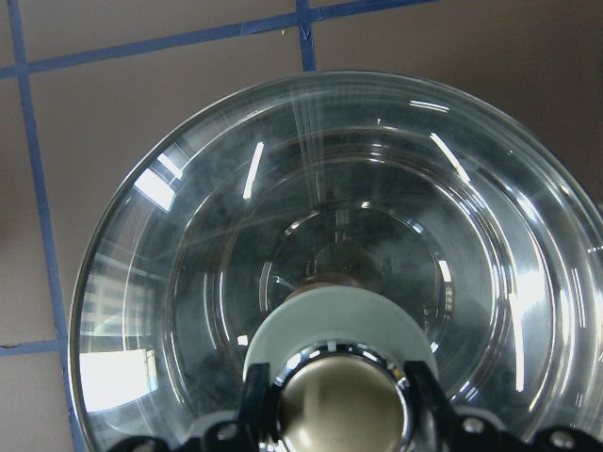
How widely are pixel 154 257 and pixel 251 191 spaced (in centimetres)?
6.6

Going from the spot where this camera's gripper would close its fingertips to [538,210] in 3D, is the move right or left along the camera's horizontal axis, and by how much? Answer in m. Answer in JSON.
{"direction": "right", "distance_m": 0.096}

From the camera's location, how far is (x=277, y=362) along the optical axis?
156 mm

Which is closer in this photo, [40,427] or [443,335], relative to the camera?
[443,335]

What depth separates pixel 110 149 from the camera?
1.183ft

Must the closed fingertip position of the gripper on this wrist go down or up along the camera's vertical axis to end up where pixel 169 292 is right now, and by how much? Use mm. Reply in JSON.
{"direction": "up", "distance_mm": 21}

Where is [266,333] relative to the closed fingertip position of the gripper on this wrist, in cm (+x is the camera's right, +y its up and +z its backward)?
(-2.6, 1.8, -0.6)

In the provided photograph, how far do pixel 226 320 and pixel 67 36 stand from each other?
0.903ft

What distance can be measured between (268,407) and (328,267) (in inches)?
6.22

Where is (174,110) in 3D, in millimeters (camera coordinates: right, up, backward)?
(-107, 91, -353)

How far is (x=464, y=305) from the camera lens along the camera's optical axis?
271mm

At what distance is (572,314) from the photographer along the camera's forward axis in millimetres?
202

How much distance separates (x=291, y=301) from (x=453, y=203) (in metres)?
0.131

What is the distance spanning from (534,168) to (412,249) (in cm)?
10.3

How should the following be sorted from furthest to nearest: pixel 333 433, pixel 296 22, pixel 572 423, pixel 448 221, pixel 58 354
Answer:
pixel 58 354 → pixel 296 22 → pixel 448 221 → pixel 572 423 → pixel 333 433

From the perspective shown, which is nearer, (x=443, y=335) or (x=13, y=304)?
(x=443, y=335)

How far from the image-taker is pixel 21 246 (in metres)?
0.374

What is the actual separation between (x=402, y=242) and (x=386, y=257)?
0.048 feet

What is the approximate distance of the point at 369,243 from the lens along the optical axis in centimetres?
28.6

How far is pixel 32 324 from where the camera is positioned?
1.236 feet

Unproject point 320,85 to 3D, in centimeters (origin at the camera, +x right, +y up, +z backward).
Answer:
(0.6, 6.5, -20.6)

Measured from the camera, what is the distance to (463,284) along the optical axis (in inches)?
10.58

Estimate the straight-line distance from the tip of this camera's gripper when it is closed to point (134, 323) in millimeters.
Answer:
121

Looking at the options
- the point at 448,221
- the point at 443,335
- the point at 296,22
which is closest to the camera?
the point at 448,221

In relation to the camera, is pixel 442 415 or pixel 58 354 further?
pixel 58 354

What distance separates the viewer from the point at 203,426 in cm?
11.3

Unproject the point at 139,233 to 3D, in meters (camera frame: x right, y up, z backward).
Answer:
(-0.083, -0.005, -0.215)
